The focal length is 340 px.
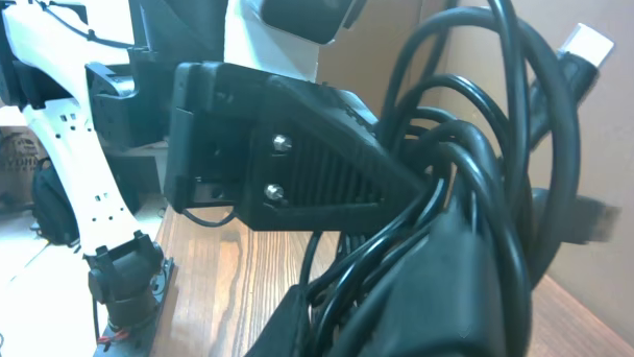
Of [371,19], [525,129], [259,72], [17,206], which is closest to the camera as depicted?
[525,129]

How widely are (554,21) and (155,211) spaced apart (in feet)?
7.668

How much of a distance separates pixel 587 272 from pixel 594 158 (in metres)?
0.210

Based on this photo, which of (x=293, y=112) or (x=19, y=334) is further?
(x=19, y=334)

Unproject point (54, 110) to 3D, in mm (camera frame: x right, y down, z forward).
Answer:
(-312, -81, 399)

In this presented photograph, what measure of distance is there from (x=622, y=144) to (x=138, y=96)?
2.270 ft

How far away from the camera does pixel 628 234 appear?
0.542 m

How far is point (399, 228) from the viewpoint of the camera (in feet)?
0.323

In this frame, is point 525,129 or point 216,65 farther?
point 216,65

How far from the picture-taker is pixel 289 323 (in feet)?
0.226

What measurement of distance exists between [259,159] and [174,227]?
720mm

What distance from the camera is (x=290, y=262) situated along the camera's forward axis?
687 mm

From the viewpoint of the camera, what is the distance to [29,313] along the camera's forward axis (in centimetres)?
156.7

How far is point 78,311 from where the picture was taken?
62.52 inches

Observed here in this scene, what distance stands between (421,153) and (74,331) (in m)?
1.895

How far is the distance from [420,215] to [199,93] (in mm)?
96

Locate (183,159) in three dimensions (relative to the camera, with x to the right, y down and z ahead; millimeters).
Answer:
(-56, -8, 141)

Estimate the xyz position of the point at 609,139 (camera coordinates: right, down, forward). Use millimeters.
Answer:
(492, -66, 560)

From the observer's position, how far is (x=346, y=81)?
3.155 feet

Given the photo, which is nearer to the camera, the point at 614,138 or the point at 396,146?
the point at 396,146

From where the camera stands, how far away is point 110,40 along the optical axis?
31.1cm

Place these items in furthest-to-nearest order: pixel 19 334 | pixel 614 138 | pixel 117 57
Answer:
pixel 19 334, pixel 614 138, pixel 117 57

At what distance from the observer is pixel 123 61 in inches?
11.10
